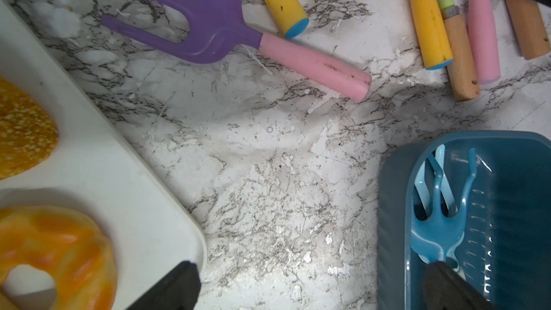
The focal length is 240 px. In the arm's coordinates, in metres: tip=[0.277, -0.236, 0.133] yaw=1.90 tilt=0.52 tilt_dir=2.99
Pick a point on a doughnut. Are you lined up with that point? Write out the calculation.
Doughnut: at (48, 237)
Where the gripper would land: (272, 195)
Gap right in the image ≈ -0.148 m
Gap up in the image ≈ -0.011 m
Image right, in the arm's axes = (cos(yaw), sin(yaw)) = (cos(1.90), sin(1.90)) = (-0.323, 0.946)
Image up, in the arm's axes = (-sin(yaw), cos(yaw)) = (-0.946, -0.323)
Move = gap right × image right + gap up × image up = -0.148 × (-0.323, 0.946) + (-0.011) × (-0.946, -0.323) = (0.058, -0.136) m
Goal = tip + move = (0.277, -0.236) + (0.058, -0.136) = (0.335, -0.372) m
Length of the move = √(0.058² + (-0.136)²) = 0.148 m
Lined up (within 0.02 m)? 0.148 ≥ 0.02, so no
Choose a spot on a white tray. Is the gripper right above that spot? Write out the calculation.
White tray: at (93, 176)
Where the gripper would land: (272, 195)
Gap right in the image ≈ -0.134 m
Gap up in the image ≈ 0.023 m
Image right, in the arm's axes = (cos(yaw), sin(yaw)) = (cos(1.90), sin(1.90)) = (-0.323, 0.946)
Image up, in the arm's axes = (-sin(yaw), cos(yaw)) = (-0.946, -0.323)
Move = gap right × image right + gap up × image up = -0.134 × (-0.323, 0.946) + 0.023 × (-0.946, -0.323) = (0.022, -0.134) m
Goal = tip + move = (0.277, -0.236) + (0.022, -0.134) = (0.299, -0.370) m
Length of the move = √(0.022² + (-0.134)²) = 0.136 m
Lined up (within 0.02 m)? 0.136 ≥ 0.02, so no
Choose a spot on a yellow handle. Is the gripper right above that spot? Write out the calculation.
Yellow handle: at (434, 46)
Where the gripper would land: (272, 195)
Gap right in the image ≈ 0.151 m
Gap up in the image ≈ 0.128 m
Image right, in the arm's axes = (cos(yaw), sin(yaw)) = (cos(1.90), sin(1.90)) = (-0.323, 0.946)
Image up, in the arm's axes = (-sin(yaw), cos(yaw)) = (-0.946, -0.323)
Move = gap right × image right + gap up × image up = 0.151 × (-0.323, 0.946) + 0.128 × (-0.946, -0.323) = (-0.170, 0.102) m
Goal = tip + move = (0.277, -0.236) + (-0.170, 0.102) = (0.107, -0.134) m
Length of the move = √((-0.170)² + 0.102²) = 0.198 m
Lined up (within 0.02 m)? 0.198 ≥ 0.02, so no
